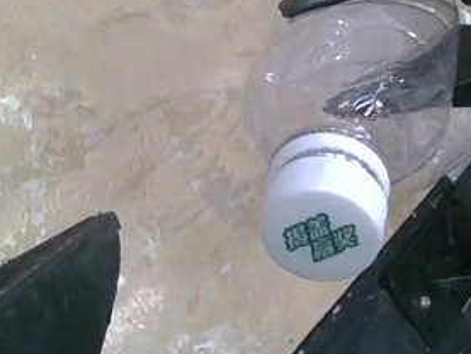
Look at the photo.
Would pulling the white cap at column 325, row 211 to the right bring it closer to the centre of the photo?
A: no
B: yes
A
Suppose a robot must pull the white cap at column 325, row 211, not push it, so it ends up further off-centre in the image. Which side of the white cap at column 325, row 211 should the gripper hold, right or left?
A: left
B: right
B
